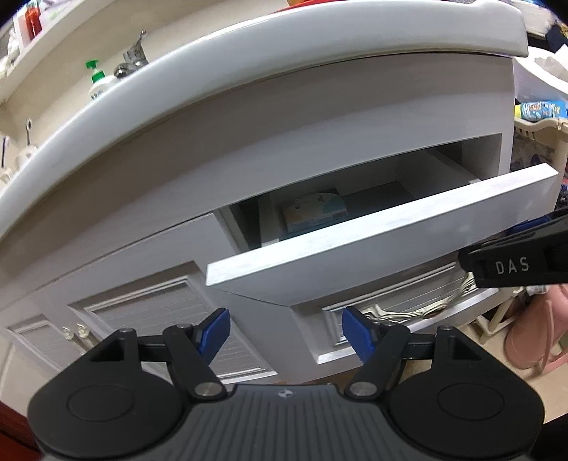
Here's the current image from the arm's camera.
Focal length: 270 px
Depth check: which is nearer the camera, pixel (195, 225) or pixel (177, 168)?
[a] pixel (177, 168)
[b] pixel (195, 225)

a

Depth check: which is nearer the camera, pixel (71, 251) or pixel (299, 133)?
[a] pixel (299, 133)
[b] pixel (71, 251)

a

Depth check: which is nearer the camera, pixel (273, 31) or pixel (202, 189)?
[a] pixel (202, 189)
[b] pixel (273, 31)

b

